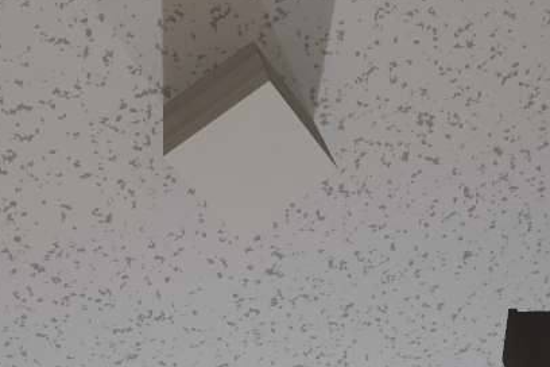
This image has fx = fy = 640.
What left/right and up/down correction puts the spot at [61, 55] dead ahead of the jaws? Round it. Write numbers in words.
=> Left: seven centimetres, up: one centimetre.
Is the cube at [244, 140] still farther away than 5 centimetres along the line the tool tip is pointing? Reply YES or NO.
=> YES.
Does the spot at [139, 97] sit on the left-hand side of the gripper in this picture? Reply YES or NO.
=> YES.
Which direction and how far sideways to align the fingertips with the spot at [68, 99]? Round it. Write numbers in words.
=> Left: seven centimetres.
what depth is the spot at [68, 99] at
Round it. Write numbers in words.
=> Twenty-five centimetres.
